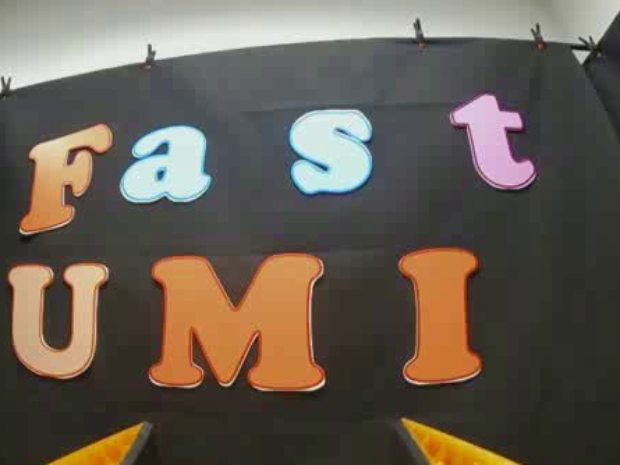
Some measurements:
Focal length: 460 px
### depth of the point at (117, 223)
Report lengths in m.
1.018 m

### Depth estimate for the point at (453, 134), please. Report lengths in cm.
106.3 cm

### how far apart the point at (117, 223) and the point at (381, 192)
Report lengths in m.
0.617 m

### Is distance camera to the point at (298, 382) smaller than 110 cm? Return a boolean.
true

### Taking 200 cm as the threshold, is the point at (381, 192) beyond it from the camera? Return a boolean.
false

